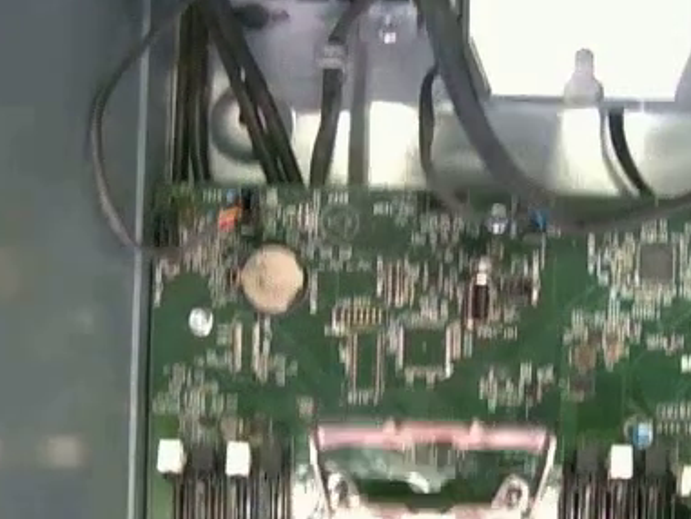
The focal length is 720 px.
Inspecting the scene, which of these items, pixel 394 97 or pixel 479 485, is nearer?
pixel 479 485

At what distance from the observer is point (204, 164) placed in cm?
25.4

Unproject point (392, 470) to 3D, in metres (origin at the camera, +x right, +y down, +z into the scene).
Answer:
(0.015, 0.068, 0.227)

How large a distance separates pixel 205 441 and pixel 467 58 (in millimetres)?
135

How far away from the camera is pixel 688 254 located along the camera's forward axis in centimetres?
22.4

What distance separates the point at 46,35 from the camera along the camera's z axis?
17.8cm

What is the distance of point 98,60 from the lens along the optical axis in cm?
20.4

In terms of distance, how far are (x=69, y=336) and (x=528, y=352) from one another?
0.14 meters

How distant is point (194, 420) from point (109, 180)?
8.1cm

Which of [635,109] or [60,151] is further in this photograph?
[635,109]

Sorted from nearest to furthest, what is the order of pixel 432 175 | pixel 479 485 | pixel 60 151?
pixel 60 151
pixel 479 485
pixel 432 175

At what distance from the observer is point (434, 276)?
0.23 meters

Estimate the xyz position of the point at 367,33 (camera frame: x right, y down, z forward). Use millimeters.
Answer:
(8, -78, 250)

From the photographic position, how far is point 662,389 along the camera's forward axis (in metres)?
0.22

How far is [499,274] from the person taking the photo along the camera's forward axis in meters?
0.23

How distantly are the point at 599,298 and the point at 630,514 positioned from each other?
7.0cm

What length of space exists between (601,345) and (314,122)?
0.12 meters

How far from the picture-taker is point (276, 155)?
0.25 meters

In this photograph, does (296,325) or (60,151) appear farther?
(296,325)

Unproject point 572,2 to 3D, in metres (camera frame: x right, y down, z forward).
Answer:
(0.048, -0.054, 0.149)

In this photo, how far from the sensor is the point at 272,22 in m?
0.26

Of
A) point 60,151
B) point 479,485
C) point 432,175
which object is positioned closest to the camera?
point 60,151

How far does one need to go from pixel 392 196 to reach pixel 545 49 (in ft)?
0.30
